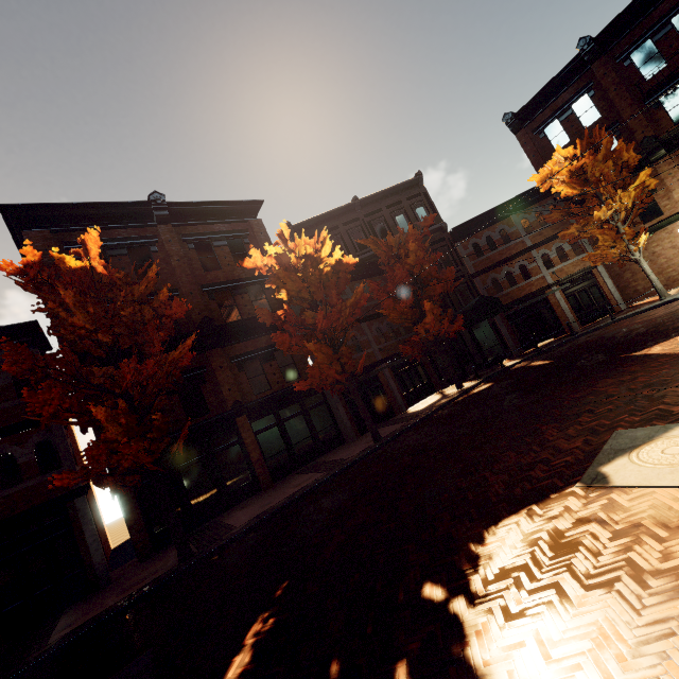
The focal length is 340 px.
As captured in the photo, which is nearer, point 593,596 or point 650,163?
point 593,596

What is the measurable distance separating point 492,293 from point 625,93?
42.5 ft

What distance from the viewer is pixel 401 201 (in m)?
24.4

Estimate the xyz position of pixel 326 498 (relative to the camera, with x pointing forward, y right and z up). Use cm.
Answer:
(1058, -41, -494)

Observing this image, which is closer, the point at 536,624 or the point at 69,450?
the point at 536,624

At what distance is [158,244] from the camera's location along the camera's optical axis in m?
17.0

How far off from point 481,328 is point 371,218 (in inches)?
424

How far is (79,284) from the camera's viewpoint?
32.0ft

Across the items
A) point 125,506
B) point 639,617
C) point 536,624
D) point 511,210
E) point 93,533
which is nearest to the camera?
point 639,617

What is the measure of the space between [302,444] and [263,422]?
2.32 meters

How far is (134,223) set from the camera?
16.8 m

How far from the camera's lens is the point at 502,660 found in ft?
10.2

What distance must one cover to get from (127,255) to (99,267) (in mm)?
7558

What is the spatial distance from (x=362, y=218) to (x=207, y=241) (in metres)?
10.9

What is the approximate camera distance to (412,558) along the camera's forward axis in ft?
17.5

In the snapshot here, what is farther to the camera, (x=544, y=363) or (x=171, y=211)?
(x=171, y=211)

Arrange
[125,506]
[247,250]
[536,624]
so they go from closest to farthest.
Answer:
[536,624], [125,506], [247,250]

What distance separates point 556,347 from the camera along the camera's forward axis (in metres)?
19.6

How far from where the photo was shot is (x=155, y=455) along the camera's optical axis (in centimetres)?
985

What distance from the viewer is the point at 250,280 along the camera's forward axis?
18.8 metres

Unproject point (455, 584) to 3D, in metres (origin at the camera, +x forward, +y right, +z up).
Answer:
(4.35, 1.49, -3.13)

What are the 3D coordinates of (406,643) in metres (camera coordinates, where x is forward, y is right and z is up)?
(3.78, 0.75, -3.38)

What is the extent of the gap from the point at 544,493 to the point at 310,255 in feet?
39.2
